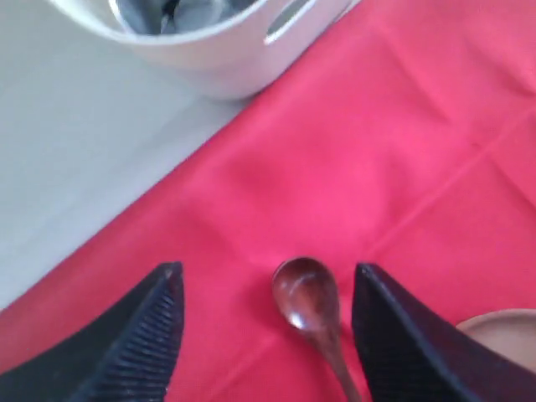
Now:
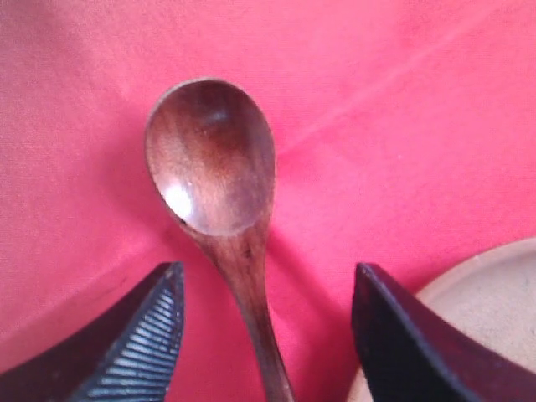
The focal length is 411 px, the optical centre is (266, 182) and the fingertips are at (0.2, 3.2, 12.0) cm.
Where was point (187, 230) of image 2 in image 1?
[297, 331]
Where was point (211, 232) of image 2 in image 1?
[310, 330]
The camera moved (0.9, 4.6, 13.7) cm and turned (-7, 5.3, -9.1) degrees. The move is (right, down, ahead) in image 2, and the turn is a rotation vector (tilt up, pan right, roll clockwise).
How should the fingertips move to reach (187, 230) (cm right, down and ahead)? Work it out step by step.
Same point in image 1: (297, 331)
Lens distortion: small
Corrected for the turn = (297, 331) rotated by (7, -5.3, 9.1) degrees = (239, 276)
Disparity in x = 239 - 187 = 52 px
Pixels from centre = 239 - 266 = -27 px
Depth = (focal length × move right - pixels from centre × move ahead) / disparity = (411 × 0.9 - (-27) × 13.7) / 52 = (369.9 - (-369.9)) / 52 = 739.8 / 52 = 14.2 cm
Right of the camera = (x - centre x) × depth / focal length = (187 - 266) × 14.2 / 411 = -2.7 cm
Down from the camera = (y - centre y) × depth / focal length = (230 - 182) × 14.2 / 411 = 1.7 cm
Offset = (right, down, depth) - fingertips = (-2.7, 1.7, 14.2) - (0.2, 3.2, 12.0) = (-2.9, -1.5, 2.2) cm
Between the fingers? no
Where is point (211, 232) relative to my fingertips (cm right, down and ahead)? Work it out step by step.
Same point in image 1: (310, 330)
Lens distortion: small
Corrected for the turn = (310, 330) rotated by (7, -5.3, 9.1) degrees = (252, 277)
Disparity in y = 277 - 232 = 45 px
Pixels from centre = 277 - 182 = 95 px
Depth = (focal length × move down - pixels from centre × move ahead) / disparity = (411 × 4.6 - 95 × 13.7) / 45 = (1890.6 - 1301.5) / 45 = 589.1 / 45 = 13.1 cm
Right of the camera = (x - centre x) × depth / focal length = (211 - 266) × 13.1 / 411 = -1.8 cm
Down from the camera = (y - centre y) × depth / focal length = (232 - 182) × 13.1 / 411 = 1.6 cm
Offset = (right, down, depth) - fingertips = (-1.8, 1.6, 13.1) - (0.2, 3.2, 12.0) = (-2.0, -1.6, 1.1) cm
Between the fingers? no
